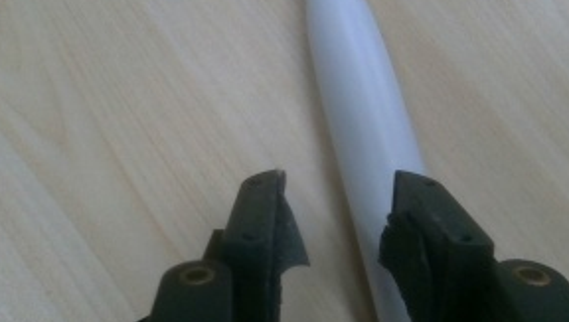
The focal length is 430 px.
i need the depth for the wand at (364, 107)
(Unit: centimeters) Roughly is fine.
14 cm
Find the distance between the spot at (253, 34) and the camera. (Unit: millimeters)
158 mm
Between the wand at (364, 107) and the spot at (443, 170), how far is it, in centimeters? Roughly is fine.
4 cm
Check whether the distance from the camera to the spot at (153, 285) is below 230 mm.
Yes
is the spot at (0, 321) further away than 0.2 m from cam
No
